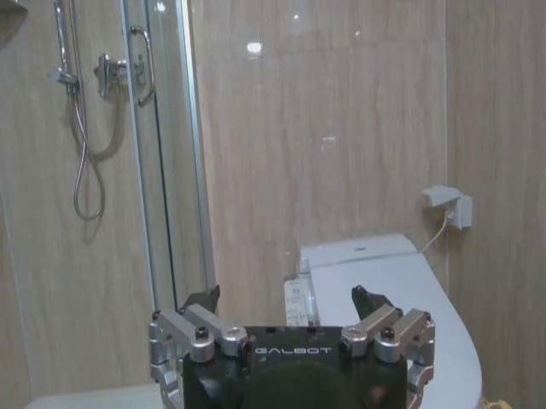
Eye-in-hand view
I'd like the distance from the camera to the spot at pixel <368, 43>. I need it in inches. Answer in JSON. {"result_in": 46}
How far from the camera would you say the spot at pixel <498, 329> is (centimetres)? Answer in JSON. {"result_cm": 99}
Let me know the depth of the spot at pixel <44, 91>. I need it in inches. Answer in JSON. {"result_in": 47}
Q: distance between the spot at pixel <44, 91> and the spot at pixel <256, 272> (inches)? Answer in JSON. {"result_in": 43}
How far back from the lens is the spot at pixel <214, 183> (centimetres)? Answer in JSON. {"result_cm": 119}
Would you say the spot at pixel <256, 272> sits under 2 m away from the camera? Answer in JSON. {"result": true}
